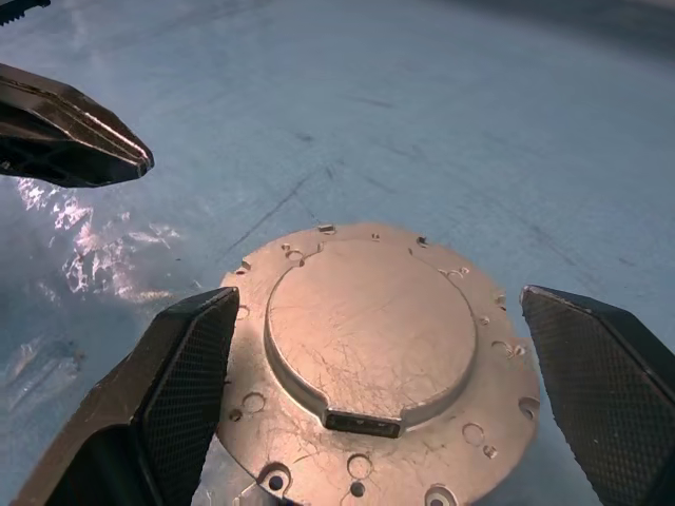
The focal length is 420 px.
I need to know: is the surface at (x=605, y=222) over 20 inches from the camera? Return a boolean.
False
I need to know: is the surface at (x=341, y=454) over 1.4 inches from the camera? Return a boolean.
True
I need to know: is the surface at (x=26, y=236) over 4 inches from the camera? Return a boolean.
True
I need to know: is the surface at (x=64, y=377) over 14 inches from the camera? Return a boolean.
False
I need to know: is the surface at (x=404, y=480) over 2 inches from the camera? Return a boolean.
True
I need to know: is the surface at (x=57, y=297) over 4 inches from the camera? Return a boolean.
True
